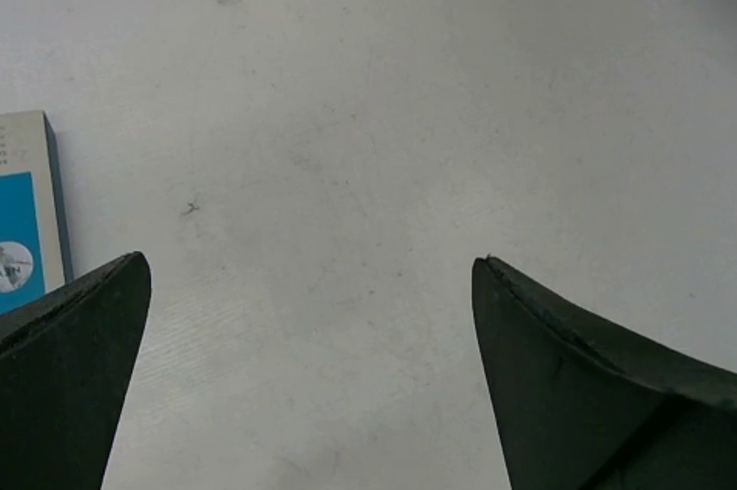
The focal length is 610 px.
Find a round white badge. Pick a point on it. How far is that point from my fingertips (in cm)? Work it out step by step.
Where the fingertips would meet: at (312, 266), depth ~ 14.9 cm
Round white badge: at (5, 270), depth ~ 33.1 cm
Ahead = object depth - fingertip depth = 33.1 - 14.9 = 18.2 cm
Right of the fingertips ~ -17.5 cm
Down from the fingertips ~ 2.4 cm
Straight-line distance = sqrt(ahead**2 + right**2 + down**2) = sqrt(18.2**2 + (-17.5)**2 + 2.4**2) = 25.4 cm
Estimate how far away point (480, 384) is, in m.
0.403
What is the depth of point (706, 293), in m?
0.467
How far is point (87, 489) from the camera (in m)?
0.112
